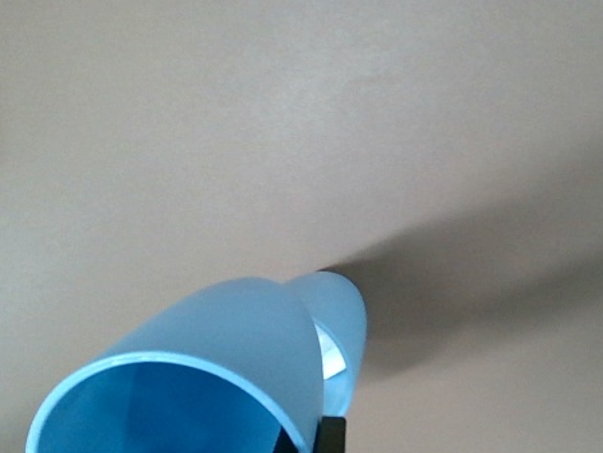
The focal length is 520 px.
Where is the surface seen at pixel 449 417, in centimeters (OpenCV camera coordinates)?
(10.6, 13.7, 35.7)

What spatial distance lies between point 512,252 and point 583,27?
5.39 inches

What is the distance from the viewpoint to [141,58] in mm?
374

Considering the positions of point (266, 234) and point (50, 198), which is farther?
point (50, 198)

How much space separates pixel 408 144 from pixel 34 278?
1.051 feet

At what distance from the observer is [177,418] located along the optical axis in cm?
20.0

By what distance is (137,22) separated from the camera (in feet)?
1.212

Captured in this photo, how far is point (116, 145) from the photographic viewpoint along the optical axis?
0.393 m

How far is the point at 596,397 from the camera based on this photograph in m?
0.323

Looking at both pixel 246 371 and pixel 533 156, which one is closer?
pixel 246 371

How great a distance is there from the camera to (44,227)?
1.400ft

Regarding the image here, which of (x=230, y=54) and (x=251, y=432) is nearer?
(x=251, y=432)

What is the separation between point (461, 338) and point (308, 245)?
123 mm

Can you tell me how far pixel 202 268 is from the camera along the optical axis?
1.288ft

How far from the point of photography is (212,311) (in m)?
0.159

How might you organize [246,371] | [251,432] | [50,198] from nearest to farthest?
[246,371], [251,432], [50,198]

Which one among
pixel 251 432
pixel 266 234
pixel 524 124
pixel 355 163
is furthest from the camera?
pixel 266 234

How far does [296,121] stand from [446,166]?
10.3cm

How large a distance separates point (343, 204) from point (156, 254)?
15.0cm

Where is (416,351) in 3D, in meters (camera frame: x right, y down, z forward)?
(0.081, 0.088, 0.355)

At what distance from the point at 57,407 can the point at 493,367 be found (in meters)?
0.282

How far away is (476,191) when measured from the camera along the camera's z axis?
1.060ft

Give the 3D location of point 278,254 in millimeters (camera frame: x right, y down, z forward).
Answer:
(-15, 20, 372)
